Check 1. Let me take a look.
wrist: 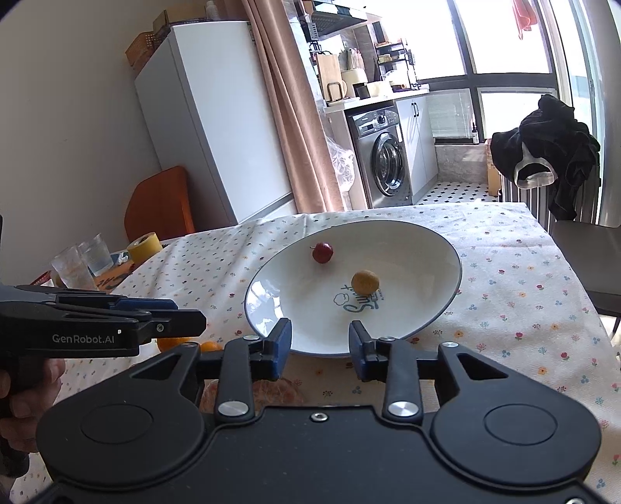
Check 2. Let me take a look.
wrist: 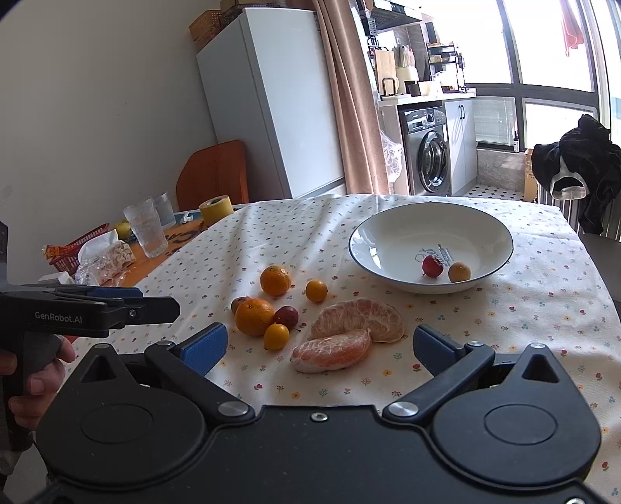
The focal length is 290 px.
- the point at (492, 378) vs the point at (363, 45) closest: the point at (492, 378)
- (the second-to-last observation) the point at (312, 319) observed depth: 1 foot
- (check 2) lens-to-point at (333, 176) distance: 4 feet
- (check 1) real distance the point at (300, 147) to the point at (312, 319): 4 feet
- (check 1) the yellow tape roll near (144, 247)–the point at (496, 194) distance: 8 feet
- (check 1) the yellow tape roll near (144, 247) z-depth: 2 feet
